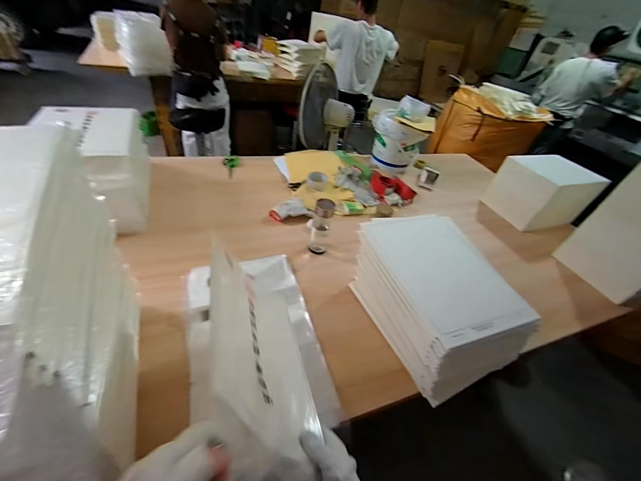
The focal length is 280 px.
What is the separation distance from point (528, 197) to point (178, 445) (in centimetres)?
131.4

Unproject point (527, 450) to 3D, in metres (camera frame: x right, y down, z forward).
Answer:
(0.942, 0.953, 1.278)

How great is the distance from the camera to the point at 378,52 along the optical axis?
212.5 cm

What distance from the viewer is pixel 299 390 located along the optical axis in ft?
1.588

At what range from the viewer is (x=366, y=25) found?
206.5cm

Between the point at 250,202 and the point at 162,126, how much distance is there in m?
1.844

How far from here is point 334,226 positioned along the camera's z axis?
0.909m

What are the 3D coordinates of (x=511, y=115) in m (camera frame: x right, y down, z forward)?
(1.249, -0.819, 1.837)

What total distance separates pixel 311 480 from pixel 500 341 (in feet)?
1.513

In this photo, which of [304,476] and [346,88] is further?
[346,88]

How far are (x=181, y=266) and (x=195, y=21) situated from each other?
5.469ft

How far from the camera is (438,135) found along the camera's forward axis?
2161 millimetres

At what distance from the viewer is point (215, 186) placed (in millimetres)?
1167

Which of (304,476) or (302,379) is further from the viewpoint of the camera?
(302,379)

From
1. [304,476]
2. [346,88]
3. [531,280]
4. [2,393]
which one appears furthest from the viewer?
[346,88]

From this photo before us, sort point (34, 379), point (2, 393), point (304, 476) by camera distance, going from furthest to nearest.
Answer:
point (304, 476), point (34, 379), point (2, 393)

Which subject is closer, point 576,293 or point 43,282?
point 43,282

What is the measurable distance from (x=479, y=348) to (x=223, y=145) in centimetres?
224.2

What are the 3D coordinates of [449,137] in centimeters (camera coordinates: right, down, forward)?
(96.3, -76.9, 209.4)

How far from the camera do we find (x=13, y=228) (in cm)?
27.1

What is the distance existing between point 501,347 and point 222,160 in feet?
4.058

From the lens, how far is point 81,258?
412 millimetres

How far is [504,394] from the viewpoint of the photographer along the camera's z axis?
1427 mm
